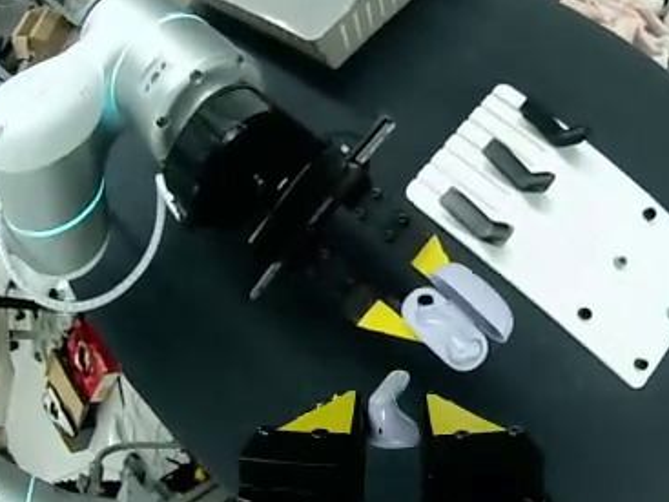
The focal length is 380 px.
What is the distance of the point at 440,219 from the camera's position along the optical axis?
34.0 centimetres

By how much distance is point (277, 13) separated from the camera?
0.45 metres

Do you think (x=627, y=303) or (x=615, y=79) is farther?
(x=615, y=79)

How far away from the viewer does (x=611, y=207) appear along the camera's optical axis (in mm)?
289

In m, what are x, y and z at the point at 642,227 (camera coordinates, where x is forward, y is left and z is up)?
(0.276, -0.286, 0.023)

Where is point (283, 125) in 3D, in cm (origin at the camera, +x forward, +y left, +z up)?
(17.6, 2.6, 6.0)

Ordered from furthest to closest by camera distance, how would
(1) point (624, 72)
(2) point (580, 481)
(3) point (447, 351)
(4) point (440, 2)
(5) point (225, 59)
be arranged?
1. (4) point (440, 2)
2. (1) point (624, 72)
3. (2) point (580, 481)
4. (5) point (225, 59)
5. (3) point (447, 351)

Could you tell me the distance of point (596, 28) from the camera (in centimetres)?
32.2

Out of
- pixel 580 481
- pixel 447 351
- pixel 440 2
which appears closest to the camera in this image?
pixel 447 351

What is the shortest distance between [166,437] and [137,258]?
1174 millimetres

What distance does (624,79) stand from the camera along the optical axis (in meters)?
0.30

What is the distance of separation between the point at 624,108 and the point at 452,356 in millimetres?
343

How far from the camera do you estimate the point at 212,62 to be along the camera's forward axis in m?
0.21

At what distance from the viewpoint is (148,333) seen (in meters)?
0.43

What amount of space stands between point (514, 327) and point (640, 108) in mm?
280

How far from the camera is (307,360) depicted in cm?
36.5

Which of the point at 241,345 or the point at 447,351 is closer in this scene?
the point at 447,351

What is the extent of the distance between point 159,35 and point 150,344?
34.7cm

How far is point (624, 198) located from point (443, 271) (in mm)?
255

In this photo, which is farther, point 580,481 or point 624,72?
point 624,72

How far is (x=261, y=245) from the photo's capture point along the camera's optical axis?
22.1cm

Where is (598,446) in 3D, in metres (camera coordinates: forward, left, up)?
(0.266, -0.242, -0.189)

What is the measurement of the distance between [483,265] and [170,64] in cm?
30.0
